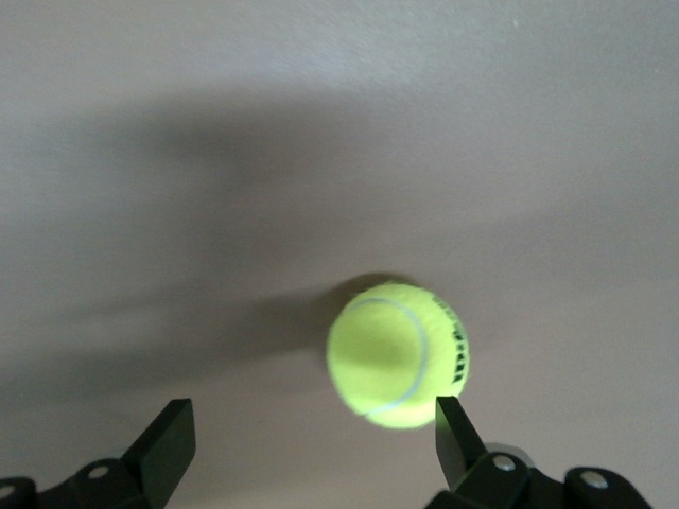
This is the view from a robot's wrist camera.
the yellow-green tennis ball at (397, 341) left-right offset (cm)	3 to the right
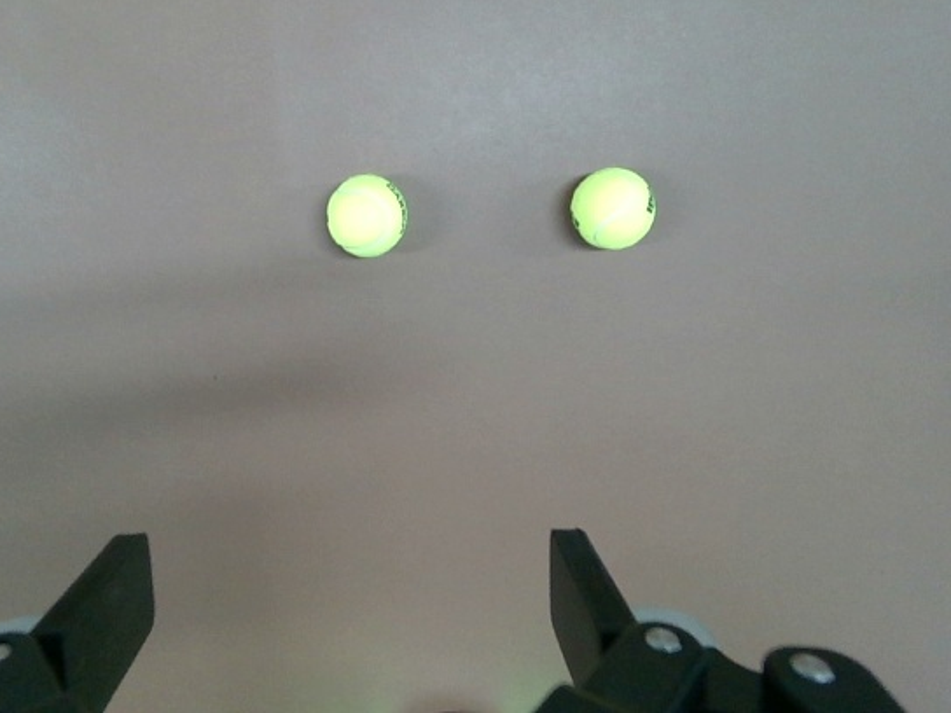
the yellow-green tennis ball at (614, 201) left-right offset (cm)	19 to the right
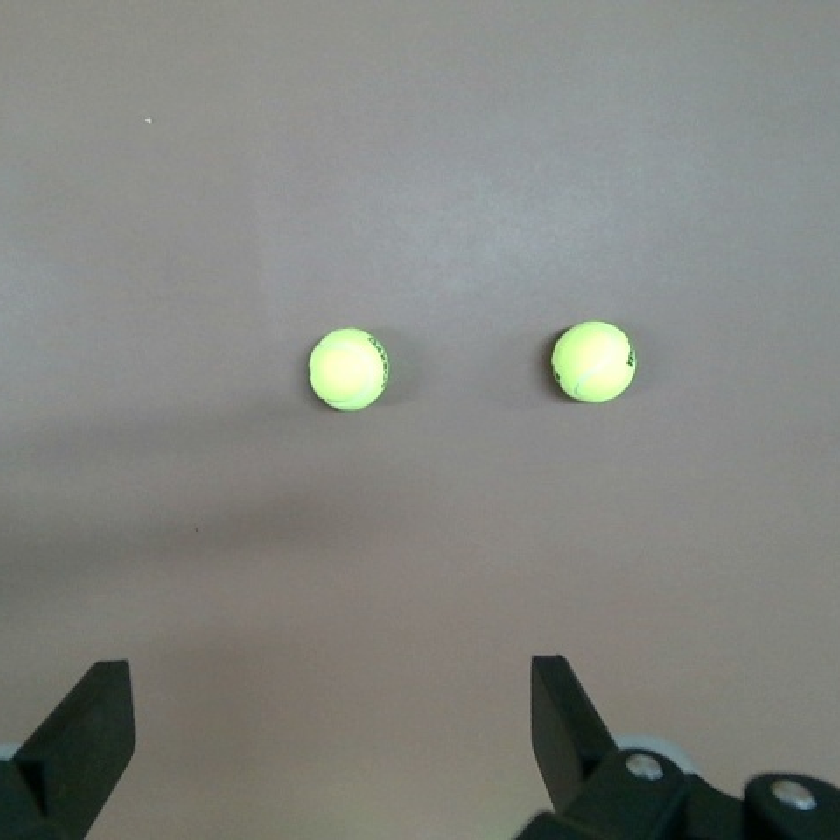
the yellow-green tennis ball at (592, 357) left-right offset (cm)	19 to the right
